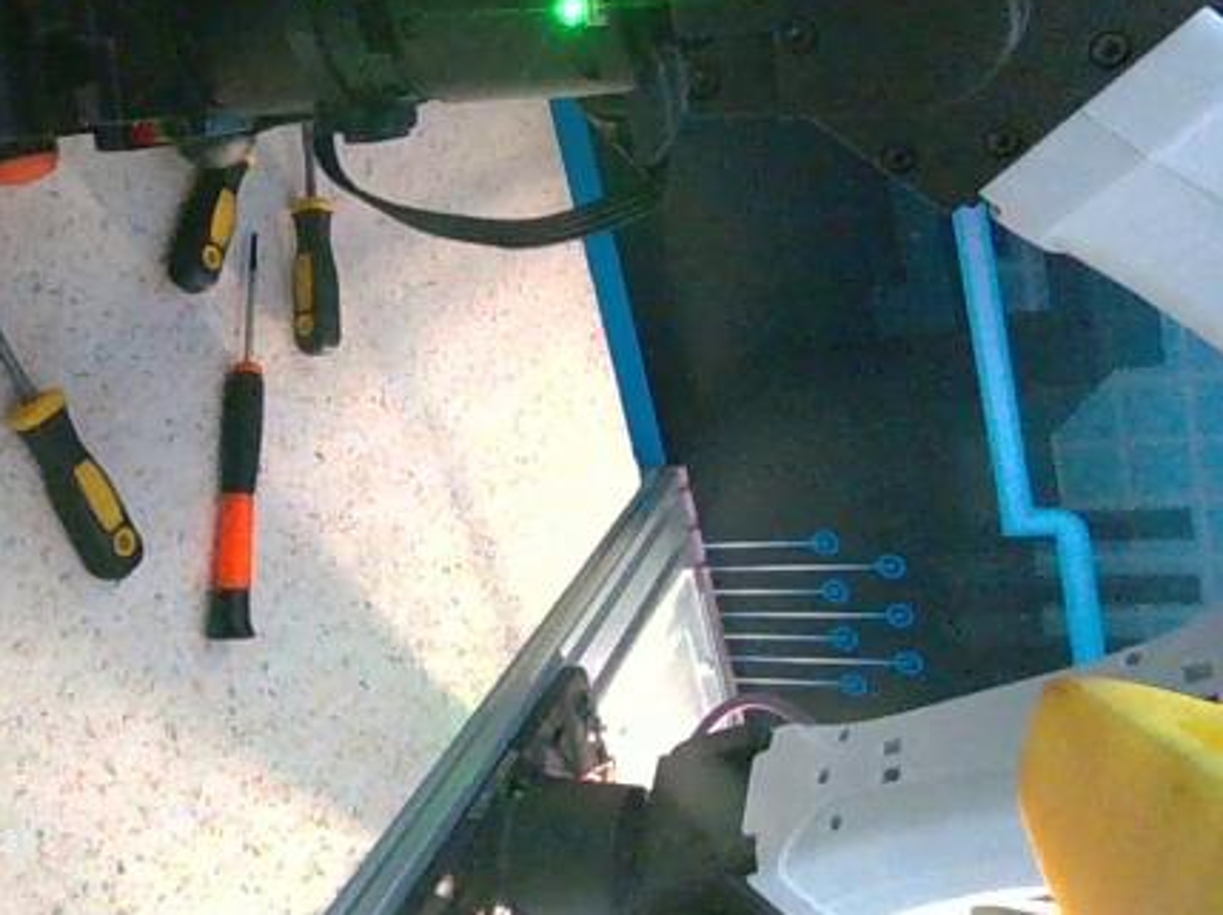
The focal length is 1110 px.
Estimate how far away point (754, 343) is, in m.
0.716
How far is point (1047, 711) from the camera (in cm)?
8.9
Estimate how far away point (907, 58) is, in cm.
18.1
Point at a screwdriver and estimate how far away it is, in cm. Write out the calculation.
Location: (243, 391)
Edge pixels: (228, 640), (249, 244)
Size in pixels = √((249 − 228)² + (640 − 244)²) = 397 px
Actual size ≈ 14.1 cm
Distance = focal length × actual size / size in pixels = 1110 × 14.1 / 397 = 39.4 cm
